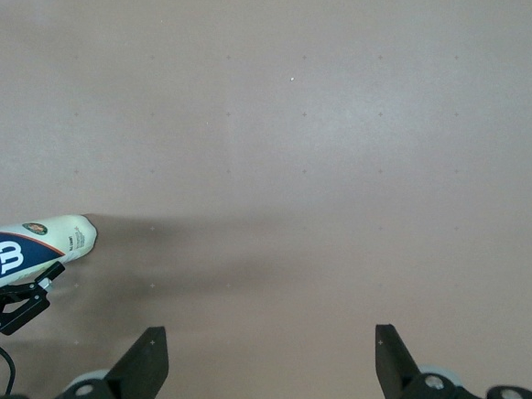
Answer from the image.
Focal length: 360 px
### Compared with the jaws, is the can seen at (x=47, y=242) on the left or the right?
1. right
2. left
2. left

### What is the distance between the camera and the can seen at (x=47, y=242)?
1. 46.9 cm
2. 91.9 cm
1. 46.9 cm

